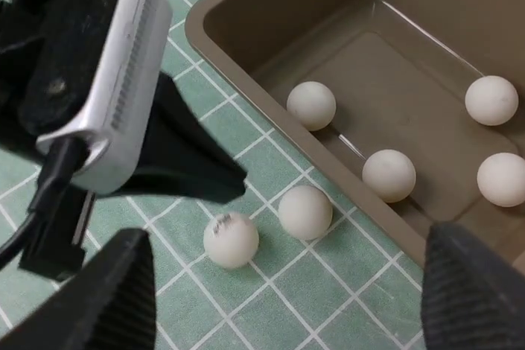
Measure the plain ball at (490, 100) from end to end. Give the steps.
Physical size ≈ 4.0 cm
Endpoints: (465, 100), (518, 100)
Size in the image = 518 − 465 = 53 px
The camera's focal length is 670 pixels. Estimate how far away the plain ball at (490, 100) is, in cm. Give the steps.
Distance from the camera = focal length × physical size / size in the image = 670 × 4.0 / 53 = 50.6 cm
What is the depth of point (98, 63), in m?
0.237
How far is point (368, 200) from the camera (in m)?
0.423
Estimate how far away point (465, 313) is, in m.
0.095
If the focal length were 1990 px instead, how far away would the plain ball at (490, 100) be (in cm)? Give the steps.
Distance from the camera = focal length × physical size / size in the image = 1990 × 4.0 / 53 = 150.2 cm
